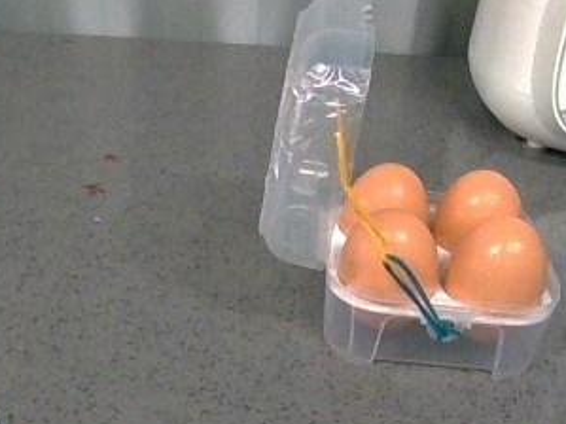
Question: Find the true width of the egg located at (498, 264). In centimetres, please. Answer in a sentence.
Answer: The span of the egg located at (498, 264) from edge to edge is 3.9 cm.

